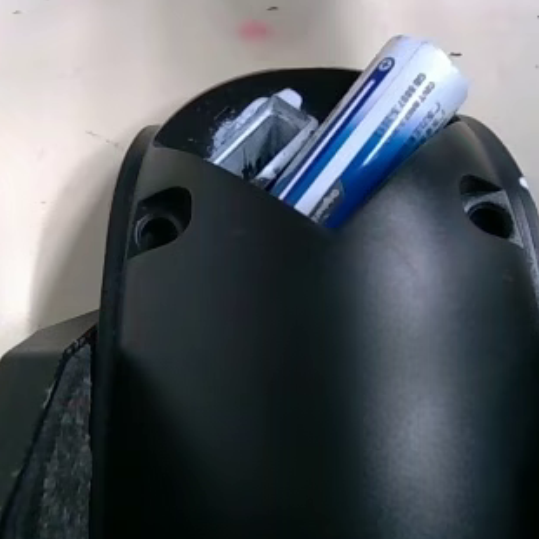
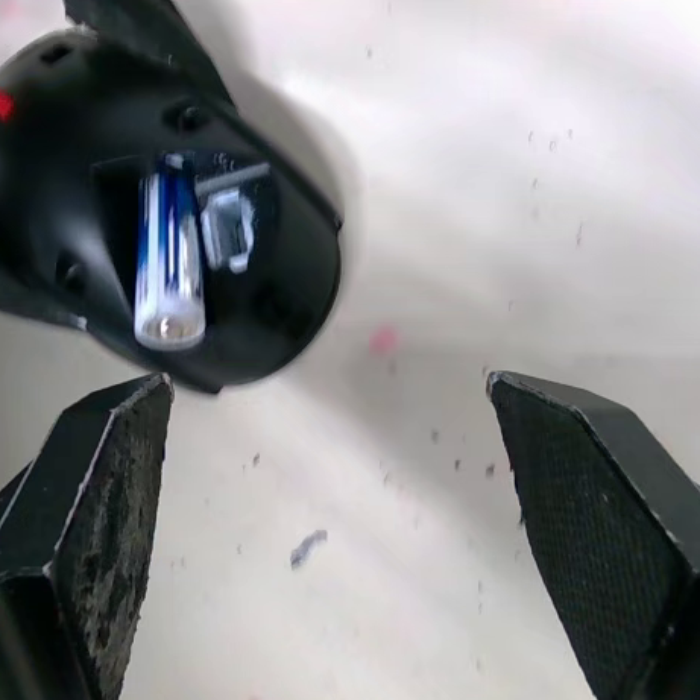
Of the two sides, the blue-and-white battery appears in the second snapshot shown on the left.
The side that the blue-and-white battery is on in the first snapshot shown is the right.
